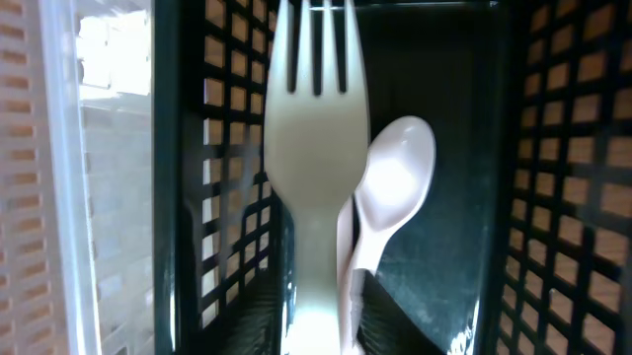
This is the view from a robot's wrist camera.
Along the viewing axis, point (145, 192) lies beyond point (458, 259) by 3 cm.
Between point (119, 248) and point (145, 192), the distance is 4 cm.
Measured point to point, point (512, 16) and point (395, 178) are 9 cm apart.
